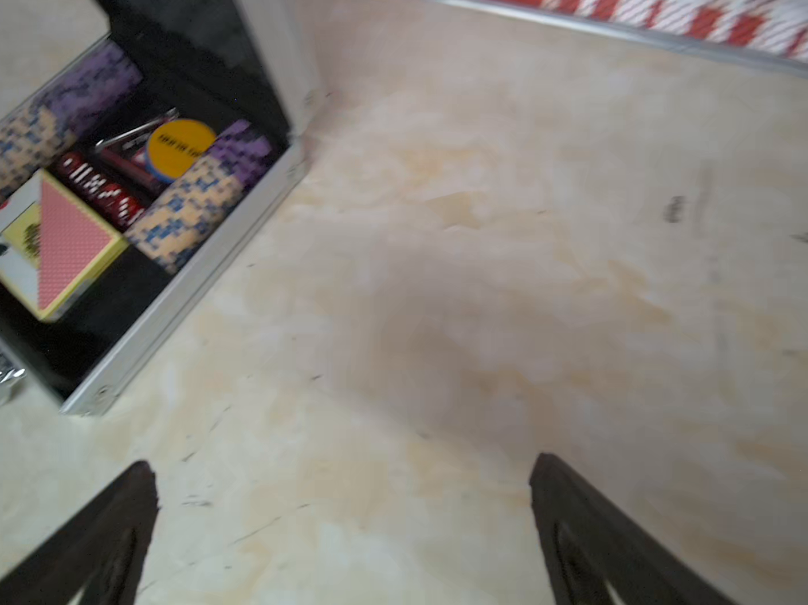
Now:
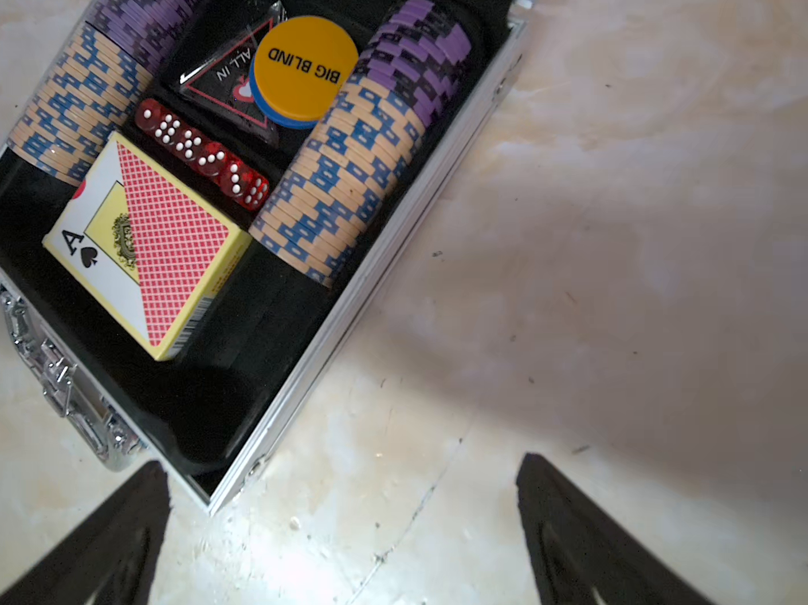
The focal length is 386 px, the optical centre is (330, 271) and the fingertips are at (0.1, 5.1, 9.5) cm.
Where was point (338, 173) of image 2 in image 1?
[183, 203]
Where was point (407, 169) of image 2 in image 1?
[229, 209]
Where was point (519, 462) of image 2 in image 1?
[280, 387]
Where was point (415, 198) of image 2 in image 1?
[232, 225]
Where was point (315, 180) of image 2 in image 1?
[168, 206]
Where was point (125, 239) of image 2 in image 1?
[33, 239]
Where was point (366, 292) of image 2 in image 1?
[198, 281]
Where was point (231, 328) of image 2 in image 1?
[102, 304]
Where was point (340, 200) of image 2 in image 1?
[182, 218]
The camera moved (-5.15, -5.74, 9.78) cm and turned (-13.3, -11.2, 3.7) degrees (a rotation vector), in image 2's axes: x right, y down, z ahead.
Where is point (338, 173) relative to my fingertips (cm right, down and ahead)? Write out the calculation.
Same point in image 1: (183, 203)
Lens distortion: small
With the camera's turn undone = (183, 203) rotated by (13.3, 11.2, -3.7) degrees = (251, 119)
Parallax in x = 251 - 338 = -87 px
Pixels from centre = 251 - 330 = -79 px
Depth = (focal length * move right - pixels from centre * move ahead) / parallax = (386 * (-5.15) - (-79) * 9.78) / (-87) = (-1987.9 - (-772.62)) / (-87) = -1215.28 / (-87) = 14.0 cm
Right of the camera ~ 0.3 cm
Down from the camera ~ -3.3 cm
From the fingertips = (right, down, depth) - fingertips = (0.3, -3.3, 14.0) - (0.1, 5.1, 9.5) = (0.2, -8.4, 4.5) cm
If I closed now, would that point be between the fingertips? no
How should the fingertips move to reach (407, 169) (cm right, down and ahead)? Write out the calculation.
Same point in image 1: (229, 209)
Lens distortion: small
With the camera's turn undone = (229, 209) rotated by (13.3, 11.2, -3.7) degrees = (296, 120)
Parallax in x = 296 - 407 = -111 px
Pixels from centre = 296 - 330 = -34 px
Depth = (focal length * move right - pixels from centre * move ahead) / parallax = (386 * (-5.15) - (-34) * 9.78) / (-111) = (-1987.9 - (-332.52)) / (-111) = -1655.38 / (-111) = 14.9 cm
Right of the camera ~ 3.0 cm
Down from the camera ~ -3.7 cm
From the fingertips = (right, down, depth) - fingertips = (3.0, -3.7, 14.9) - (0.1, 5.1, 9.5) = (2.9, -8.8, 5.4) cm
If I closed now, would that point be between the fingertips? no
